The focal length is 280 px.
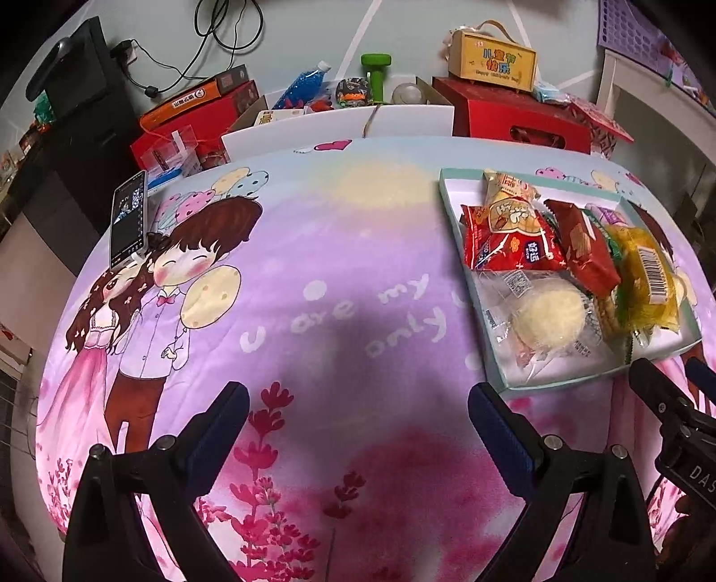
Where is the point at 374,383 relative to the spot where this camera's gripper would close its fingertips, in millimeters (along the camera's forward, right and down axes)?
(43, 12, 14)

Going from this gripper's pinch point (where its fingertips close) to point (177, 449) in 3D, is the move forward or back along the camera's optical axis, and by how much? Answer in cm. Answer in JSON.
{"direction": "back", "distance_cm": 7.1}

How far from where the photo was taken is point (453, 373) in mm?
170

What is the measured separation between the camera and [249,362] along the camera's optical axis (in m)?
0.189

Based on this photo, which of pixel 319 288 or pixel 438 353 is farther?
pixel 319 288

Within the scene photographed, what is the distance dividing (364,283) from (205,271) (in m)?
0.158

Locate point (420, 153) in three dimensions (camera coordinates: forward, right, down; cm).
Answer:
(32.5, 8.7, -21.1)

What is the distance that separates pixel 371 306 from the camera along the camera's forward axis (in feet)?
0.669

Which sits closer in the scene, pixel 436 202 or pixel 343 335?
pixel 343 335

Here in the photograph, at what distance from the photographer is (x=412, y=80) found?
515mm

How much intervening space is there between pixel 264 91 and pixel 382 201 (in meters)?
0.604

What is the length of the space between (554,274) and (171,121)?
0.729 metres

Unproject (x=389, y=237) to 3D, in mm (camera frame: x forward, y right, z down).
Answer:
(241, 29, -64)

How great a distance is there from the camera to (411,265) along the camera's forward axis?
0.726ft

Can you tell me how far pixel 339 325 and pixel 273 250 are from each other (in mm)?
106

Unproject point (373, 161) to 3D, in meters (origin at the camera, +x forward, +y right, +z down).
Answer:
(0.316, 0.022, -0.188)

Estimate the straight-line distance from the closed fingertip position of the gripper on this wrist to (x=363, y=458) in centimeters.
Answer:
5.8

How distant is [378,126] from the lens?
1.241ft

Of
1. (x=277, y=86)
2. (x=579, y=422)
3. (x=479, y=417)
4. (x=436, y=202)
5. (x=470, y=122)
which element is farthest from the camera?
(x=277, y=86)

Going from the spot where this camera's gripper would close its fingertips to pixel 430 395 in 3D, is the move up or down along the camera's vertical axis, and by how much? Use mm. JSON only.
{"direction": "down", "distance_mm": 21}

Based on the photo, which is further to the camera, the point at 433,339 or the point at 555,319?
the point at 433,339

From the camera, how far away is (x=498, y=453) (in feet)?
0.253

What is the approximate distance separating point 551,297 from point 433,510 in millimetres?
150

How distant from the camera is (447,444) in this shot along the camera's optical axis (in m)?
0.146

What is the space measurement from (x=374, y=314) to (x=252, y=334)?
9.5 centimetres

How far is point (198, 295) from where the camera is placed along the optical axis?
0.224 metres

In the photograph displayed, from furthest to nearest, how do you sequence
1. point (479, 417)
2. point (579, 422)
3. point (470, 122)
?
point (470, 122), point (579, 422), point (479, 417)
